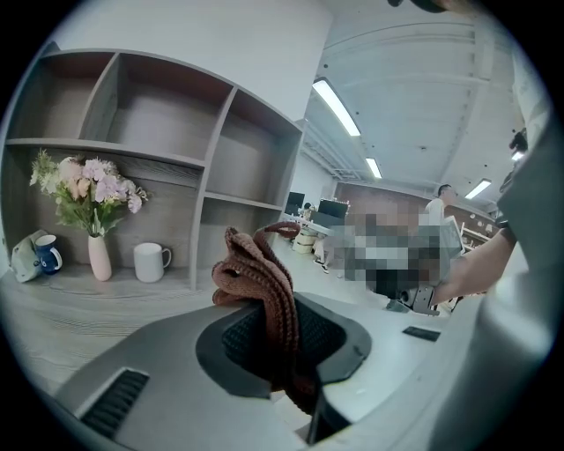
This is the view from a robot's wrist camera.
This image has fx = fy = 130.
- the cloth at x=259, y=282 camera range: 8.8 cm
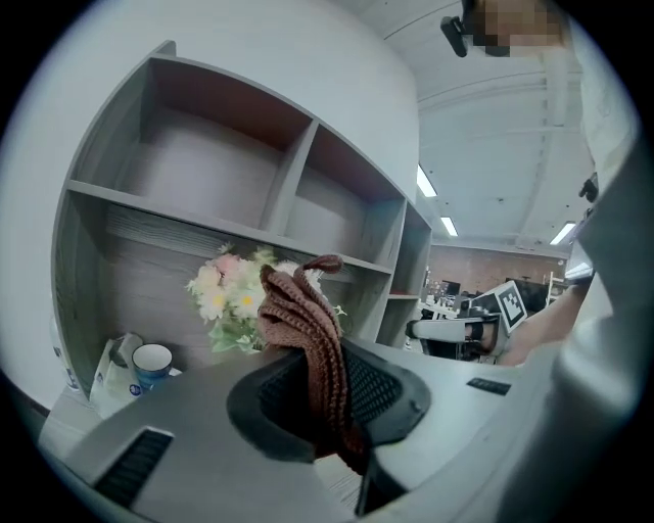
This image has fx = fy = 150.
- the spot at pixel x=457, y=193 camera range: 241.3 cm
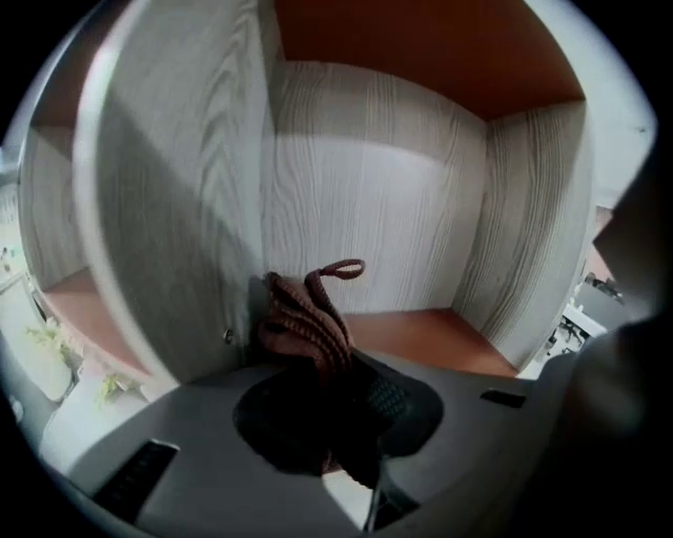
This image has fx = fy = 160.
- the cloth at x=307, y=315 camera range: 9.3 cm
